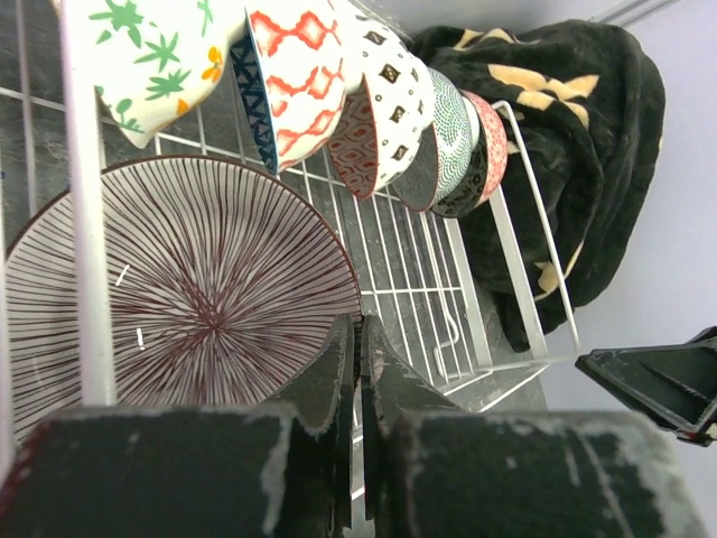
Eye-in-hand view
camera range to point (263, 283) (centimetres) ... 18.7
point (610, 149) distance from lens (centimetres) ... 49.8
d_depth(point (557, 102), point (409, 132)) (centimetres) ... 22.9
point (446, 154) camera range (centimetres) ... 30.6
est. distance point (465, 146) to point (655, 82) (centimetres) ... 38.3
